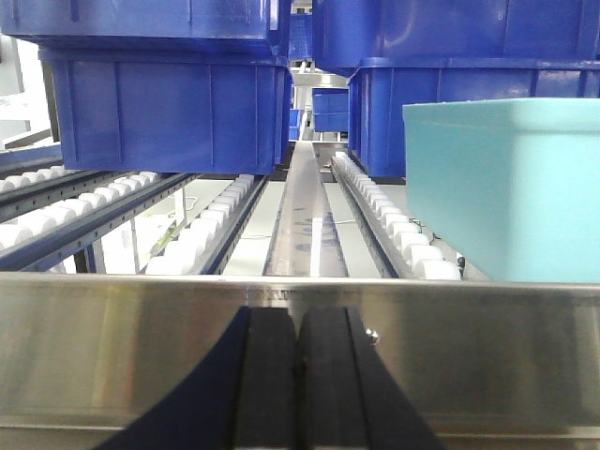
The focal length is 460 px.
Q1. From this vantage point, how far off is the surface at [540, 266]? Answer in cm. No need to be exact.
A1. ~24cm.

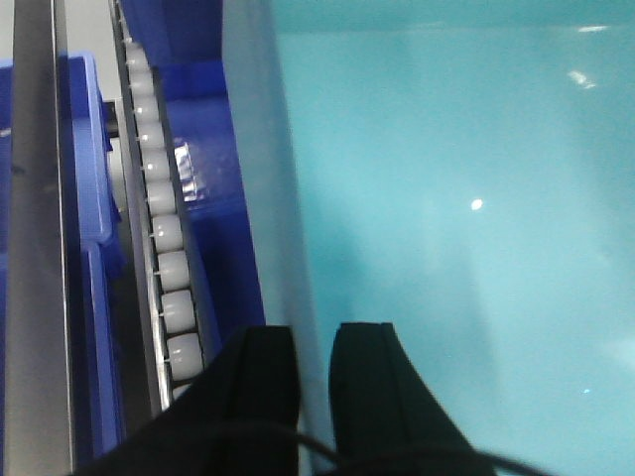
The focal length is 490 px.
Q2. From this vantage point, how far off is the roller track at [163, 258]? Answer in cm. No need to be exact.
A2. ~42cm.

